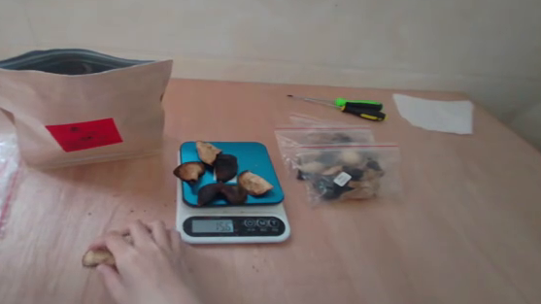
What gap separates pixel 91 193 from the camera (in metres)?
0.37

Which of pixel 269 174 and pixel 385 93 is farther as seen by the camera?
pixel 385 93

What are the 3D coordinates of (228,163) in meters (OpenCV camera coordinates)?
(-0.057, 0.020, 0.413)

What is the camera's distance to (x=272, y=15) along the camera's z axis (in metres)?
0.51

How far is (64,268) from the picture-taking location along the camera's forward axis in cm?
31.0

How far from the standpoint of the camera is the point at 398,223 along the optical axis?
18.86 inches

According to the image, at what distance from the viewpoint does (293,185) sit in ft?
1.52

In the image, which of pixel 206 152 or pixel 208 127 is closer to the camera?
pixel 206 152

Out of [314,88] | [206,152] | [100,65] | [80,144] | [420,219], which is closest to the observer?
[100,65]

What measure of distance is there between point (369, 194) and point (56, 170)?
41.9 centimetres

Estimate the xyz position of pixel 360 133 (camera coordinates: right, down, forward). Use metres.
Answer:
(0.143, -0.042, 0.543)

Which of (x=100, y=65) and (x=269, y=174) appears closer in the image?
(x=100, y=65)

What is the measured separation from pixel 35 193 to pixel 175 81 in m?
0.38

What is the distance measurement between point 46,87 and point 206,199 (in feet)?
0.75

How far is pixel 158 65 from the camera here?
26.8 cm

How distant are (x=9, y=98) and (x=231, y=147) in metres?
0.28

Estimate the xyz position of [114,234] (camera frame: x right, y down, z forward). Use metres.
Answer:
(-0.151, 0.106, 0.299)

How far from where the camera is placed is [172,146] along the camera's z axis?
0.46 meters

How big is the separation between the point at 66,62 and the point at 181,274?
27.3 cm

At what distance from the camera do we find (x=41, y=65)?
232 millimetres

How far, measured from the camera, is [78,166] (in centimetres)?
38.5

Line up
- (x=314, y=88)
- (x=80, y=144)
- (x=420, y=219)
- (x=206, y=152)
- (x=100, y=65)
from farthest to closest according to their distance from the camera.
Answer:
(x=314, y=88), (x=420, y=219), (x=206, y=152), (x=80, y=144), (x=100, y=65)

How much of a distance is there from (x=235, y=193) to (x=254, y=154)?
96 mm
